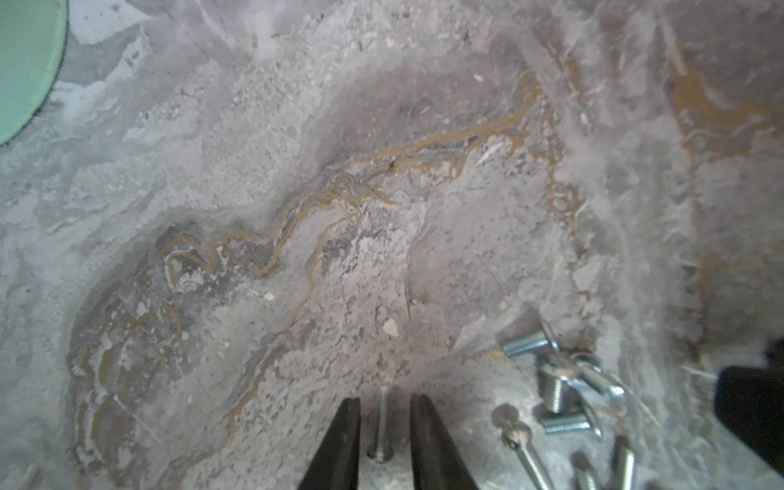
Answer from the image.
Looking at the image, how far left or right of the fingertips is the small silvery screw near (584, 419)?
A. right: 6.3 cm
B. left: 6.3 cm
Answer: A. right: 6.3 cm
